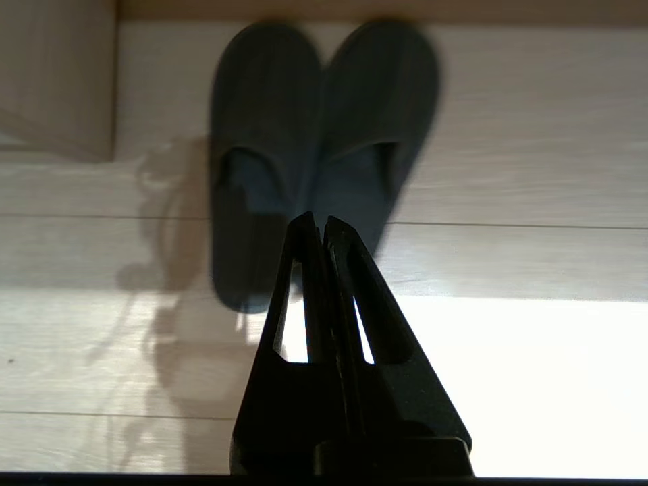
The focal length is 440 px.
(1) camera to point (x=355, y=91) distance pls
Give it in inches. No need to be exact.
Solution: 15 inches
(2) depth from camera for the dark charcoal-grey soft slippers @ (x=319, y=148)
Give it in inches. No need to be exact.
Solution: 15 inches
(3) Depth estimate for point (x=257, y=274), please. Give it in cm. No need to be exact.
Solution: 40 centimetres
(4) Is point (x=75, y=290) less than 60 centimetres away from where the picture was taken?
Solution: yes
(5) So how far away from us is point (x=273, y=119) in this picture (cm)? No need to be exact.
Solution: 36 centimetres
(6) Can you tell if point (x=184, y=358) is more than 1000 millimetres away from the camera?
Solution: no
